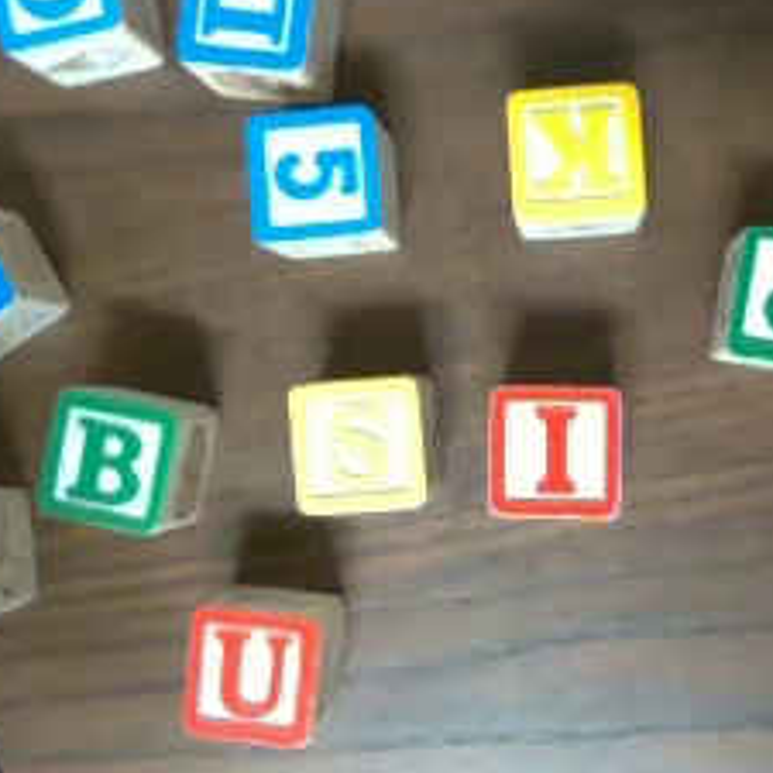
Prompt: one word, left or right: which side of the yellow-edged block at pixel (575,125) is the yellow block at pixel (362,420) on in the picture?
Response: left

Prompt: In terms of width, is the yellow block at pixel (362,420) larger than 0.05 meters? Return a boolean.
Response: false

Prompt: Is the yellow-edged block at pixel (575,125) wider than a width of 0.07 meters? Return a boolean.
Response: false

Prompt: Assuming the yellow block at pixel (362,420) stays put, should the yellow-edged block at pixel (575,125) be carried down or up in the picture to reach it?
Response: down

